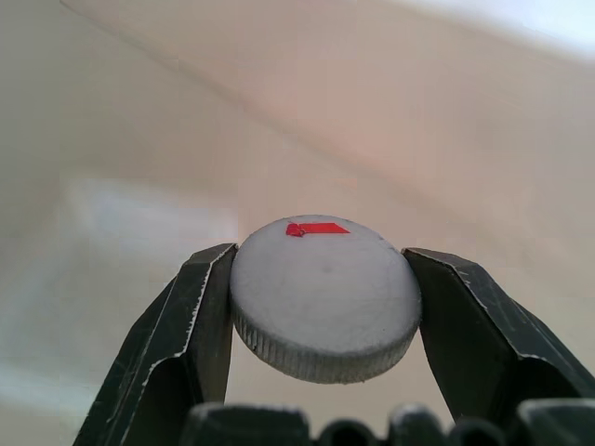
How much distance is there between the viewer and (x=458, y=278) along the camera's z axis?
0.073 metres

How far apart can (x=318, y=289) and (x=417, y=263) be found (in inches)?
1.06

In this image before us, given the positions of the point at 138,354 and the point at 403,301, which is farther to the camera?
the point at 403,301

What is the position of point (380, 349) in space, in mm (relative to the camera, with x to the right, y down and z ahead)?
(17, 25, 73)

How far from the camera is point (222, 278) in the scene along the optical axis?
0.083m

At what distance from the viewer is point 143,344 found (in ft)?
0.203

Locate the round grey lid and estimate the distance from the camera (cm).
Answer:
[326,298], 8.1 cm

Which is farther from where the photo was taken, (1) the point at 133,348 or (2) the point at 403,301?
(2) the point at 403,301

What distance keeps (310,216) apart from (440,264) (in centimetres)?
3.9

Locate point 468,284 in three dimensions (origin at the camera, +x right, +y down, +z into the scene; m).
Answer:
(0.034, 0.012, 0.071)

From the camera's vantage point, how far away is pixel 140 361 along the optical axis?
5.9 cm

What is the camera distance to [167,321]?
0.209 ft

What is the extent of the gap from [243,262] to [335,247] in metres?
0.024

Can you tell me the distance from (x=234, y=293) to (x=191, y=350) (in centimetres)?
2.4

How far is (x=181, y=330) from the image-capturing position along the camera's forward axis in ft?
0.203

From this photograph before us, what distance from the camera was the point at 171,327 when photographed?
6.3cm

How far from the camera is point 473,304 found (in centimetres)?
6.7
